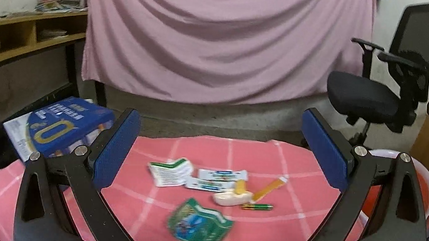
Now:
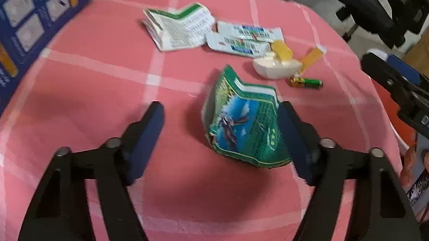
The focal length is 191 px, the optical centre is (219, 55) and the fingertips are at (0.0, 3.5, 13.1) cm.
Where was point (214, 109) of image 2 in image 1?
[176, 218]
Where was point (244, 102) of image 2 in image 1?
[198, 217]
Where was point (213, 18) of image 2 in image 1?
[192, 168]
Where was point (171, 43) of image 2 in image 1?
[163, 182]
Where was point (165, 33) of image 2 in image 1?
[160, 177]
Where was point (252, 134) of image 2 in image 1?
[194, 233]
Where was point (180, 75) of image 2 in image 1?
[165, 200]
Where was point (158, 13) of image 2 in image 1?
[157, 165]
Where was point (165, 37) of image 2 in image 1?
[160, 179]
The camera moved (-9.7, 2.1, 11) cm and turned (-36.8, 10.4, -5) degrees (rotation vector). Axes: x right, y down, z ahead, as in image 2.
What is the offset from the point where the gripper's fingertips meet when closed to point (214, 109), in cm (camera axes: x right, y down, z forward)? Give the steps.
Same point in image 1: (176, 218)
Lens distortion: too large to triangulate
Depth ≈ 12.4 cm
Right of the camera = (x − centre x) × depth / focal length = (214 − 219) × 12.4 / 191 = -0.3 cm
Down from the camera = (y − centre y) × depth / focal length = (109 − 55) × 12.4 / 191 = 3.5 cm
Offset = (right, down, depth) − fingertips = (-0.3, 3.5, 12.4) − (0.0, 3.5, 13.1) = (-0.3, 0.0, -0.7) cm
Would closing now pinch that exact spot? yes
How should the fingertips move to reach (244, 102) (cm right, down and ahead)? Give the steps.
Same point in image 1: (198, 217)
Lens distortion: too large to triangulate
Depth ≈ 13.0 cm
Right of the camera = (x − centre x) × depth / focal length = (244 − 219) × 13.0 / 191 = 1.7 cm
Down from the camera = (y − centre y) × depth / focal length = (102 − 55) × 13.0 / 191 = 3.2 cm
Offset = (right, down, depth) − fingertips = (1.7, 3.2, 13.0) − (0.0, 3.5, 13.1) = (1.7, -0.3, -0.1) cm
Would closing now pinch that exact spot? yes
